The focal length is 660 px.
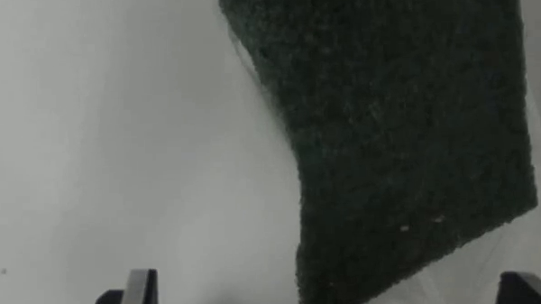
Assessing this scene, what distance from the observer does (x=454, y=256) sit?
1.295ft

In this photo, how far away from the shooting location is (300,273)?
0.721 feet

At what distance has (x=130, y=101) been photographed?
0.233 metres

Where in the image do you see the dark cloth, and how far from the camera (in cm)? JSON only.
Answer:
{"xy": [399, 91], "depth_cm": 22.4}

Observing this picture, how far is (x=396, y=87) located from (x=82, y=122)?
0.342 ft

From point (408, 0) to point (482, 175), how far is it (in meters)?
0.072

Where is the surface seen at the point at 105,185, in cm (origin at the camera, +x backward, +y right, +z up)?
(-22.5, -5.7, -1.1)

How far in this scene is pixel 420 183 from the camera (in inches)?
9.24

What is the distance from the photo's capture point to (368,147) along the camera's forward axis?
220 millimetres

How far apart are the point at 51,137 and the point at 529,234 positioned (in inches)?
14.10

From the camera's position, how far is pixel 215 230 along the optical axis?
0.850 ft

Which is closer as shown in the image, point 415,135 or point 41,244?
point 41,244

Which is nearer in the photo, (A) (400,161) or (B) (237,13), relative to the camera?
(B) (237,13)

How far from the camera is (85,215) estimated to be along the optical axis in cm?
21.9

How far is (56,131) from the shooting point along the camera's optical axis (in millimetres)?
213

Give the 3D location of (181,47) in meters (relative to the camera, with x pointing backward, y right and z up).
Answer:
(-0.250, -0.033, 0.039)

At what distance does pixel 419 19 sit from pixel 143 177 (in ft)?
0.353

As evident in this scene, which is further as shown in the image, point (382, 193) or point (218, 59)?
point (218, 59)
